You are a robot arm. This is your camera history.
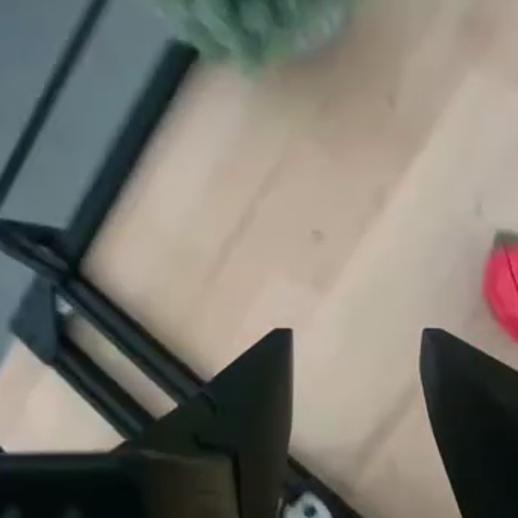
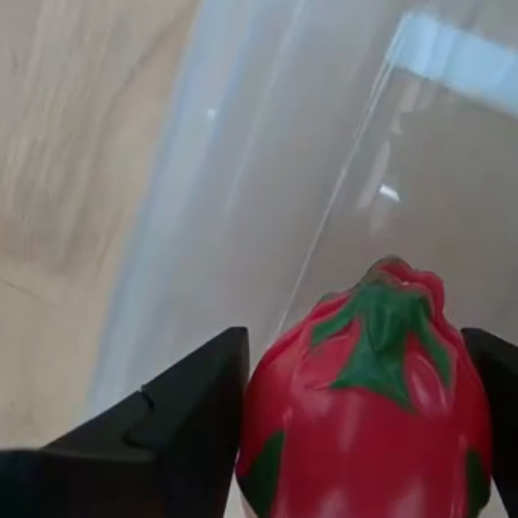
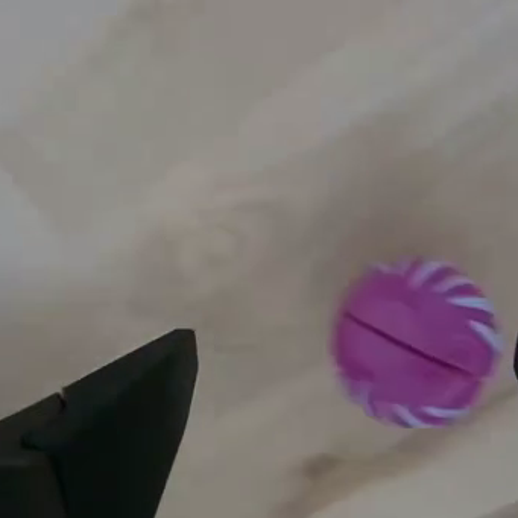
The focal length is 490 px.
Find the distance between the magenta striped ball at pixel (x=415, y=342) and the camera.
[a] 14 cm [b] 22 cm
a
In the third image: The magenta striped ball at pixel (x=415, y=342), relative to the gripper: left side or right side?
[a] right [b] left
a
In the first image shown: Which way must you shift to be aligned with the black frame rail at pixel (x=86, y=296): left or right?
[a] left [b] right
a
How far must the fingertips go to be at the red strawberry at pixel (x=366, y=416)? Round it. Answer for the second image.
4 cm
